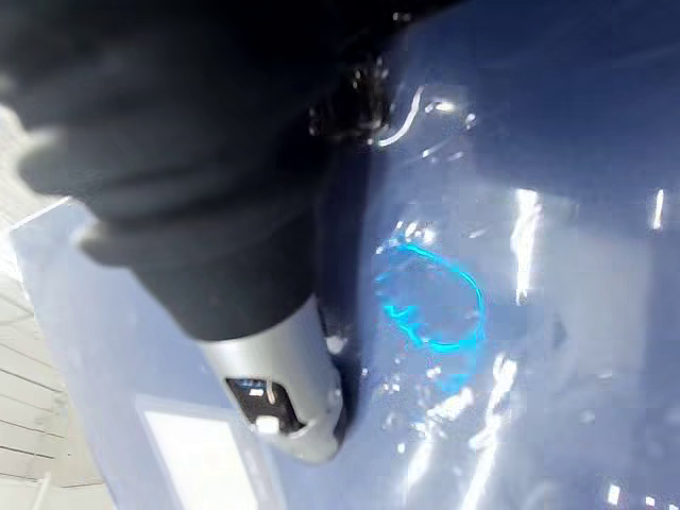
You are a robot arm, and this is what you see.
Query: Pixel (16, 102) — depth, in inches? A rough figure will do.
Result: Around 3 in.
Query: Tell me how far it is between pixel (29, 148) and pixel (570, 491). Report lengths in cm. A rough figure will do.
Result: 23 cm
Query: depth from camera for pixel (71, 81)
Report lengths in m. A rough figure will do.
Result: Roughly 0.08 m from the viewpoint.
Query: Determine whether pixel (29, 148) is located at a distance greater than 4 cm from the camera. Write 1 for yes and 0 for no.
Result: 1
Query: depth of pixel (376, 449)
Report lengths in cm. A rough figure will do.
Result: I'd say 16 cm.
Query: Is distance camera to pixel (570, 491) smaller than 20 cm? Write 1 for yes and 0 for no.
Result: 1
